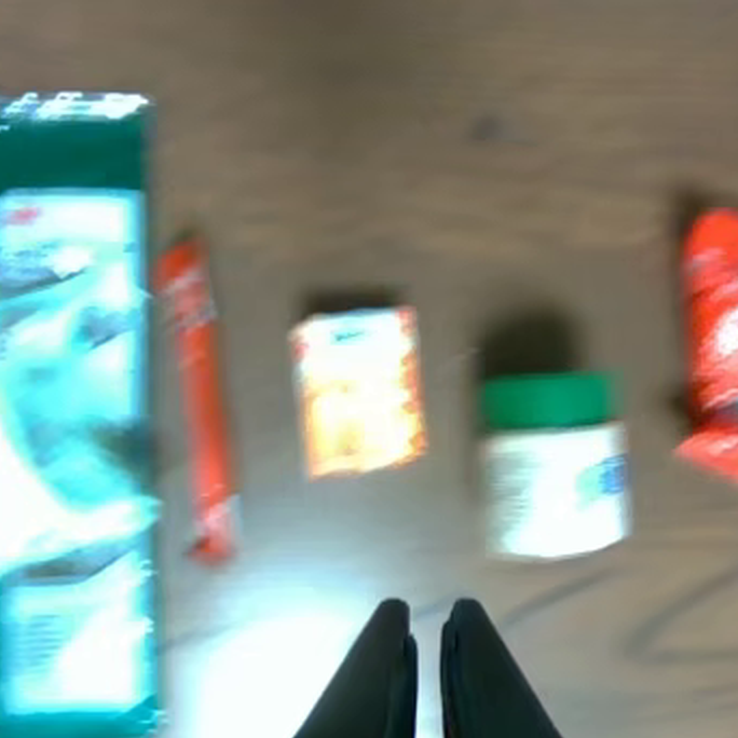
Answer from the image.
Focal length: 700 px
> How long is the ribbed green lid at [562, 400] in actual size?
Somewhere around 6 cm.
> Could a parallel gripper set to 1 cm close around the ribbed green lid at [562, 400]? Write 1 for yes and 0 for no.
0
